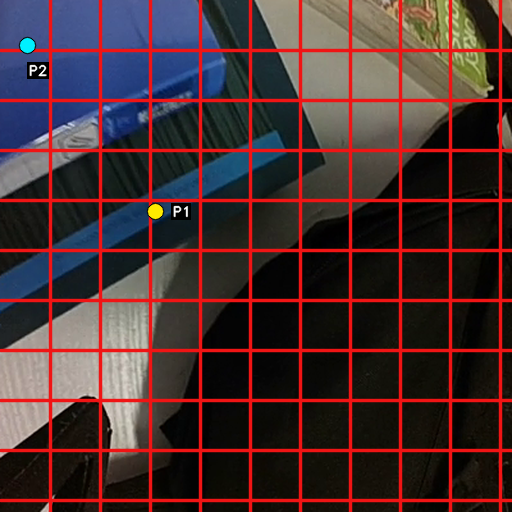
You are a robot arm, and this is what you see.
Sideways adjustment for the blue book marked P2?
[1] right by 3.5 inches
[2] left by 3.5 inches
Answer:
[2]
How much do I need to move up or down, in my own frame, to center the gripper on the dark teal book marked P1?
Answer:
up by 0.6 inches
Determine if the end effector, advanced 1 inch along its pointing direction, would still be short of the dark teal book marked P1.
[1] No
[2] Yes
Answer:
[2]
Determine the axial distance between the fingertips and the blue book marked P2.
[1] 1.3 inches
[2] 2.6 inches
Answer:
[2]
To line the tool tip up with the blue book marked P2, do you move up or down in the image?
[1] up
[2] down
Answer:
[1]
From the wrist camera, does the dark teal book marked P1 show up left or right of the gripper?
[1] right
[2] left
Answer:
[2]
